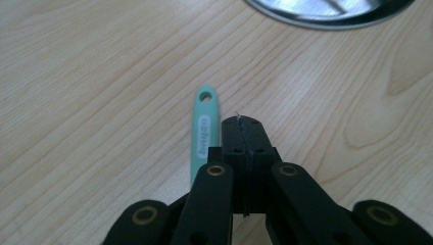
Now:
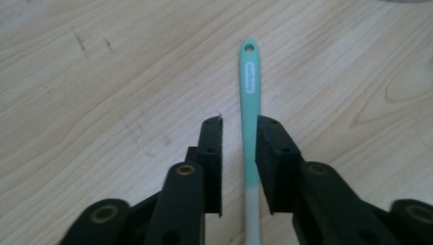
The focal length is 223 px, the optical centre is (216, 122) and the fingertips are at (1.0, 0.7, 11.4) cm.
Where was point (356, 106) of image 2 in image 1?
[312, 161]
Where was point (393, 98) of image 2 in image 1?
[355, 143]
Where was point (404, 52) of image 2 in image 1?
[355, 85]
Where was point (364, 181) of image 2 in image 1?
out of view
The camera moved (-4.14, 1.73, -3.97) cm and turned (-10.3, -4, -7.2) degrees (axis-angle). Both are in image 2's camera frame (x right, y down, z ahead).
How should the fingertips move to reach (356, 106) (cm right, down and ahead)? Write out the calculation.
Same point in image 1: (312, 161)
Lens distortion: small
Corrected for the turn = (312, 161) rotated by (10.3, 4, 7.2) degrees = (326, 134)
Shift in x = 326 - 356 = -30 px
Pixels from centre = 326 - 216 = 110 px
Depth = (focal length * move right - pixels from centre * move ahead) / shift = (223 * (-4.14) - 110 * (-3.97)) / (-30) = (-923.22 - (-436.7)) / (-30) = -486.52 / (-30) = 16.2 cm
Right of the camera = (x - centre x) * depth / focal length = (356 - 216) * 16.2 / 223 = 10.2 cm
Down from the camera = (y - centre y) * depth / focal length = (106 - 122) * 16.2 / 223 = -1.2 cm
From the fingertips = (right, down, depth) - fingertips = (10.2, -1.2, 16.2) - (1.0, 0.7, 11.4) = (9.2, -1.9, 4.8) cm
Between the fingers? no
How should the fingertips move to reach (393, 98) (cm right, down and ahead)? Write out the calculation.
Same point in image 1: (355, 143)
Lens distortion: small
Corrected for the turn = (355, 143) rotated by (10.3, 4, 7.2) degrees = (375, 122)
Shift in y = 122 - 98 = 24 px
Pixels from centre = 122 - 122 = 0 px
Depth = (focal length * move down - pixels from centre * move ahead) / shift = (223 * 1.73 - 0 * (-3.97)) / 24 = (385.79 - 0) / 24 = 385.79 / 24 = 16.1 cm
Right of the camera ≈ 13.0 cm
Down from the camera ≈ -1.8 cm
From the fingertips = (right, down, depth) - fingertips = (13.0, -1.8, 16.1) - (1.0, 0.7, 11.4) = (12.0, -2.5, 4.7) cm
Between the fingers? no
